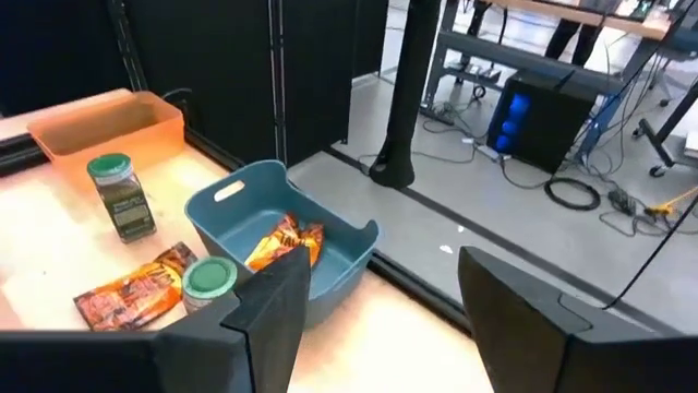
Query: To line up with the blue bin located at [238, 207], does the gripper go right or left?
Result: left
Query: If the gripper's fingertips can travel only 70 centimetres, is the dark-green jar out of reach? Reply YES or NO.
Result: NO
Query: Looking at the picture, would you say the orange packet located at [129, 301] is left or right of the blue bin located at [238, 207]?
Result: left
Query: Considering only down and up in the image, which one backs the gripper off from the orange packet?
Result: up
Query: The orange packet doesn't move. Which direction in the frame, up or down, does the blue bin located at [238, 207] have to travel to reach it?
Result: down
